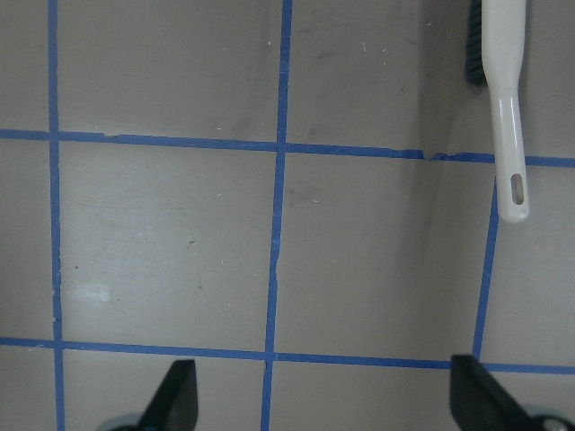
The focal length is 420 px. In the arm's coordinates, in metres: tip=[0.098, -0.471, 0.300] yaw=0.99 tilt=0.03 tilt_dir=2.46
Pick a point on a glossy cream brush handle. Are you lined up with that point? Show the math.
Glossy cream brush handle: at (501, 15)
Where the gripper would land: (301, 247)
Gap right in the image ≈ 0.182 m
Gap up in the image ≈ 0.216 m
Image right, in the arm's axes = (cos(yaw), sin(yaw)) = (cos(0.99), sin(0.99)) = (0.549, 0.836)
Image up, in the arm's axes = (-sin(yaw), cos(yaw)) = (-0.836, 0.549)
Move = gap right * image right + gap up * image up = 0.182 * (0.549, 0.836) + 0.216 * (-0.836, 0.549) = (-0.081, 0.271) m
New position = tip + move = (0.098, -0.471) + (-0.081, 0.271) = (0.017, -0.200) m
Distance to move = sqrt((-0.081)^2 + 0.271^2) = 0.283 m
Lined up (within 0.02 m)? 0.283 >= 0.02, so no
